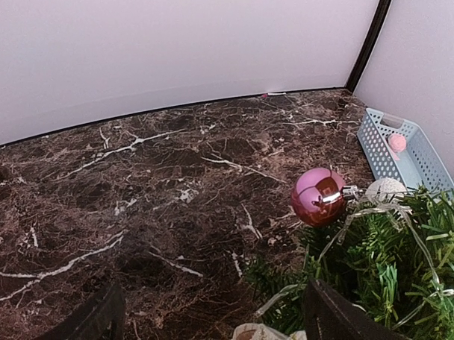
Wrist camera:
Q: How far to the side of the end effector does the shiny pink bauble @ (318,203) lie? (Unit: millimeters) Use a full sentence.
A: In the left-right direction, the shiny pink bauble @ (318,203) is displaced from the claw by 78 millimeters to the right.
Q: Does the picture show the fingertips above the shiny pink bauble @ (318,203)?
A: No.
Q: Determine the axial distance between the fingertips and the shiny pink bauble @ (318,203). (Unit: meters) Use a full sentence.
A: Depth-wise, along the approach, the shiny pink bauble @ (318,203) lies in front of the fingers by 0.086 meters.
